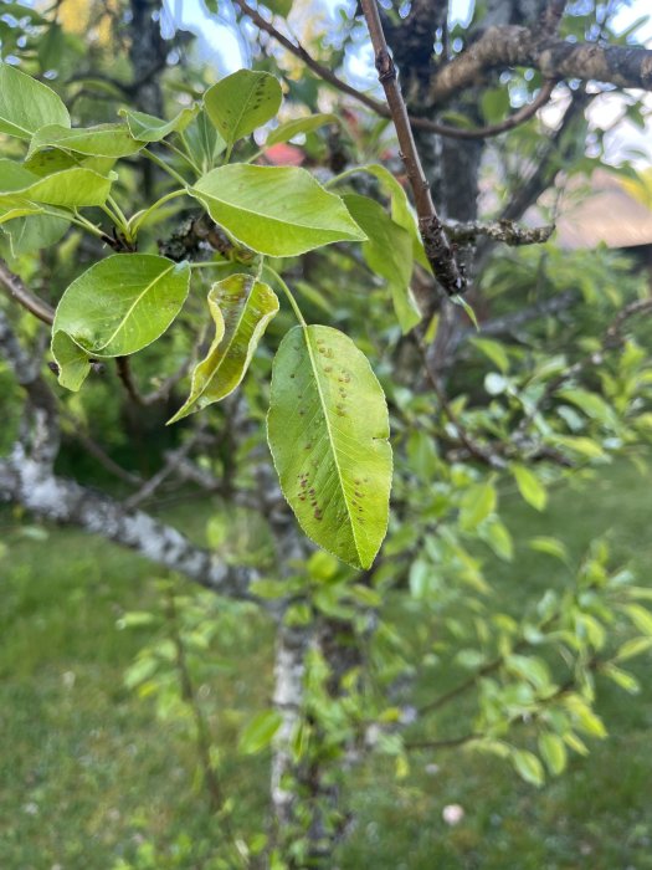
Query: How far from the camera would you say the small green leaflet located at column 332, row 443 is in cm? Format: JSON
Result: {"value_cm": 25.7}
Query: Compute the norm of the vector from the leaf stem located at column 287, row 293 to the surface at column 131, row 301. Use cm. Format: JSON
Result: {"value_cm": 4.3}
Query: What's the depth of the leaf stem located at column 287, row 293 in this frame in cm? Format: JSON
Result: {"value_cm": 26.2}
